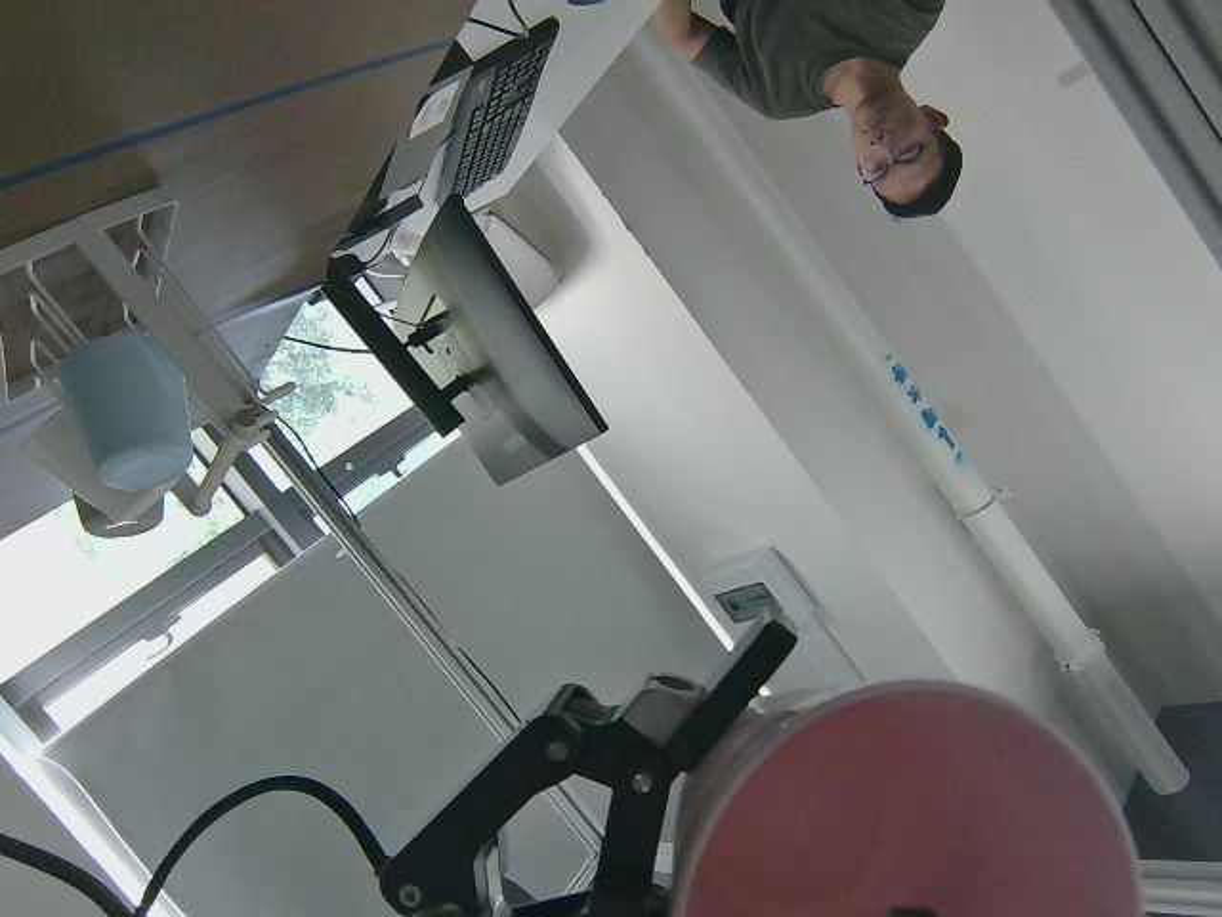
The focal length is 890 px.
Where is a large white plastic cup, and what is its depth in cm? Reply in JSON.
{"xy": [125, 390], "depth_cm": 56.8}
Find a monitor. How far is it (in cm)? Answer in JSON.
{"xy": [472, 354], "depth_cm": 116.2}
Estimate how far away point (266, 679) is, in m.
2.299
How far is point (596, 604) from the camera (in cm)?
283.4
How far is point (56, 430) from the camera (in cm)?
60.0
